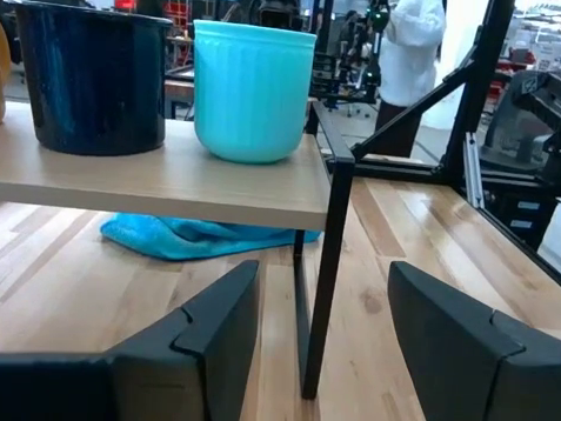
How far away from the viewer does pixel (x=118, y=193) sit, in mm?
It's about 216mm away.
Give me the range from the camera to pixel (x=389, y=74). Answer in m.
Roughly 1.984m from the viewpoint.
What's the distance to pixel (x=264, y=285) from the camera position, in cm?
Approximately 40.4cm.
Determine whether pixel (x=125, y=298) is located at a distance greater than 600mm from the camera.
No
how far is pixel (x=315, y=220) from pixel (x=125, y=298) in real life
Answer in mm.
236mm
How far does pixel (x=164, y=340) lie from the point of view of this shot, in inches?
About 2.5in.
